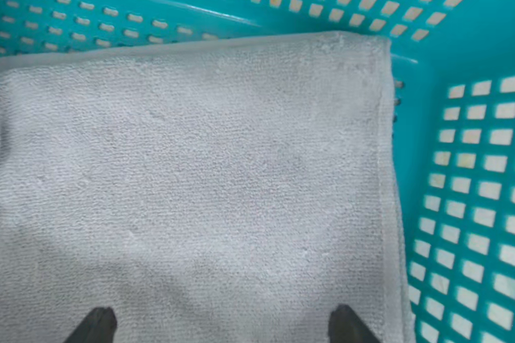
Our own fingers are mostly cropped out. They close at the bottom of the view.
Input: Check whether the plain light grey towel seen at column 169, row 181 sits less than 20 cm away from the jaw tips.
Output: yes
